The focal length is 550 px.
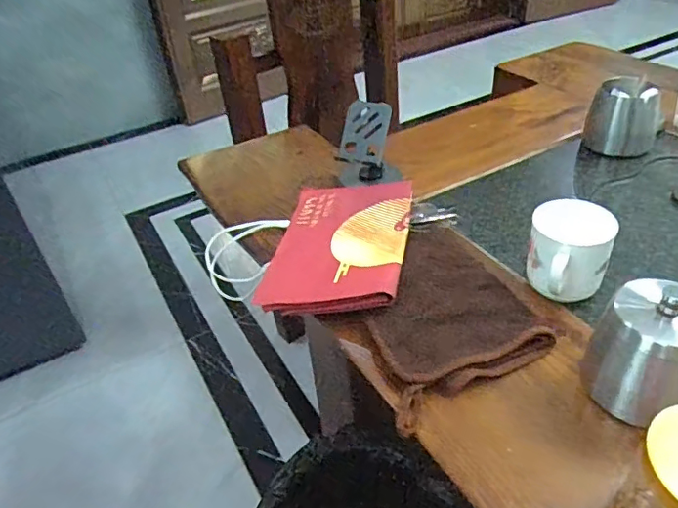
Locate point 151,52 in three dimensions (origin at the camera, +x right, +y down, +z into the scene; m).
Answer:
(-0.888, -0.958, 2.612)

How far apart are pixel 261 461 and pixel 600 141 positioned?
2.988 ft

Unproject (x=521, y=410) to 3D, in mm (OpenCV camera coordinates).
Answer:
(146, 126, 441)

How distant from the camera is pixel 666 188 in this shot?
0.673m

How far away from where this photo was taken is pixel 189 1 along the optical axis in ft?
8.364

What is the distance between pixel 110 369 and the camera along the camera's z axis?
1.403 m

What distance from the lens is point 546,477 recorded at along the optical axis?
1.311 feet

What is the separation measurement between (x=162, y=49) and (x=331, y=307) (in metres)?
2.477

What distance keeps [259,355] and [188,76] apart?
176.1 cm

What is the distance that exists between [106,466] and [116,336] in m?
0.348

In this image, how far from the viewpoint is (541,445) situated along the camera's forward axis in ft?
1.371

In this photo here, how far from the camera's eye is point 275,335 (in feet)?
4.788

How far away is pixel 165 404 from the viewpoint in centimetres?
135.0

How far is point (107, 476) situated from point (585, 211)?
1.186m

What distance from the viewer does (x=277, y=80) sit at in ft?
3.801

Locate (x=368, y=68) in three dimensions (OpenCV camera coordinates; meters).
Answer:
(0.071, -0.439, 1.304)

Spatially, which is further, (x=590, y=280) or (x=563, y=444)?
(x=590, y=280)

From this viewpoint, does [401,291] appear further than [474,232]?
No

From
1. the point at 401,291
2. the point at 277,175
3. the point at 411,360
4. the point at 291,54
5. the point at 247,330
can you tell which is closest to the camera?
the point at 411,360

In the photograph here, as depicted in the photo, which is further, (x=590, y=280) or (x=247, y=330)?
(x=247, y=330)

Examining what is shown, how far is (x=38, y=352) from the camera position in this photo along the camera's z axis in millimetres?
1400

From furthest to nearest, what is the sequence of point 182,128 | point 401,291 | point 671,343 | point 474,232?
point 182,128, point 474,232, point 401,291, point 671,343

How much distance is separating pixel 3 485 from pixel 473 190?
1190mm
